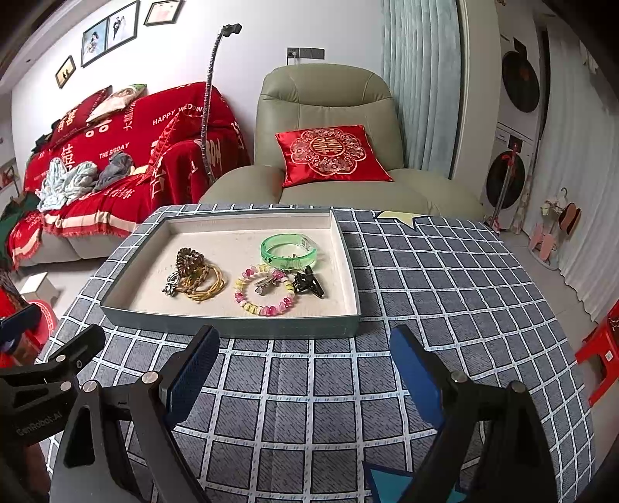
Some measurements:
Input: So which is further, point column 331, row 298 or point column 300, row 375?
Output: point column 331, row 298
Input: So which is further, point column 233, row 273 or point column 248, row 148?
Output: point column 248, row 148
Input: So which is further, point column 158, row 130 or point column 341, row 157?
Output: point column 158, row 130
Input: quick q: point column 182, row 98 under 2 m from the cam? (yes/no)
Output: yes
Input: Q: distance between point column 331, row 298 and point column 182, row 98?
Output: 1.574 m
